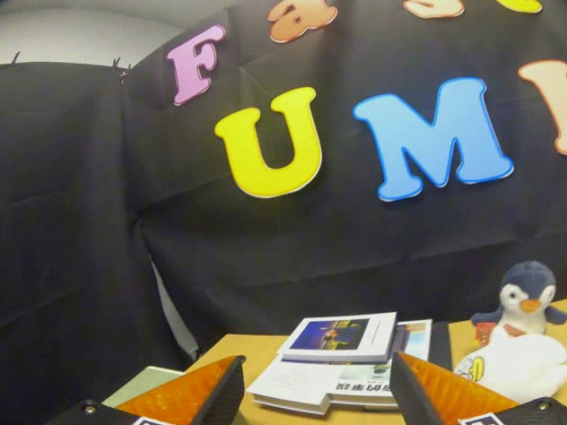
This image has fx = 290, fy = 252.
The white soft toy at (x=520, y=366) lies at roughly 26 cm from the camera.
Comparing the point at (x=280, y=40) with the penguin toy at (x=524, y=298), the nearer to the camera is the penguin toy at (x=524, y=298).
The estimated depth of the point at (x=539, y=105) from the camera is 48 cm.
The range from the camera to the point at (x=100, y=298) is 92 cm.
